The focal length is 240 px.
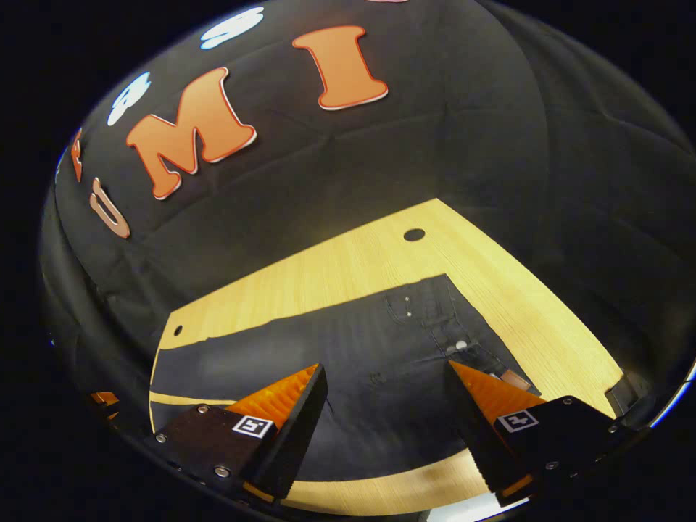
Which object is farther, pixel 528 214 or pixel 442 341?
pixel 528 214

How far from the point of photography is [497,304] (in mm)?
333

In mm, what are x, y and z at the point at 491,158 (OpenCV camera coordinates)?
(431, -370, 554)

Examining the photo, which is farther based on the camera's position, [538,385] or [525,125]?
[525,125]

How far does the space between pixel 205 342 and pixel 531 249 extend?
3.770 feet

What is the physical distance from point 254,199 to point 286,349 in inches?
16.33

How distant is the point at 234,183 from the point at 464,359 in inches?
24.84

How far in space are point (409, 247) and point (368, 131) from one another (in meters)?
0.344

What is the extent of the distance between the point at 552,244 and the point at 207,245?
1.177m

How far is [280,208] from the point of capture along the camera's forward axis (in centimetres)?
58.9

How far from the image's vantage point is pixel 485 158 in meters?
0.557

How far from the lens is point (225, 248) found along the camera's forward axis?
639mm

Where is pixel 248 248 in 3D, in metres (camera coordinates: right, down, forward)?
(-0.302, -0.044, 0.657)

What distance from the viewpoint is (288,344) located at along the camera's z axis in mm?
411

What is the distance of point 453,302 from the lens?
14.51 inches

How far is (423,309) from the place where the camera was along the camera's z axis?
378 millimetres

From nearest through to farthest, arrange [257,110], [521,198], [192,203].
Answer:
[257,110] < [192,203] < [521,198]

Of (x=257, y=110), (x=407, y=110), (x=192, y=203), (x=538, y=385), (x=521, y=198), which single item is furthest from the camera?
(x=521, y=198)

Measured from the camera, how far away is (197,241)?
597mm

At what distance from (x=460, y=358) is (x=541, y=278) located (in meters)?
0.746

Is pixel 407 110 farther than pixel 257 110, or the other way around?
pixel 407 110

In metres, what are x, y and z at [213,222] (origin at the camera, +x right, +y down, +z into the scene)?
(-0.380, -0.121, 0.568)

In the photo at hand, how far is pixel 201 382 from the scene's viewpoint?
0.396 metres
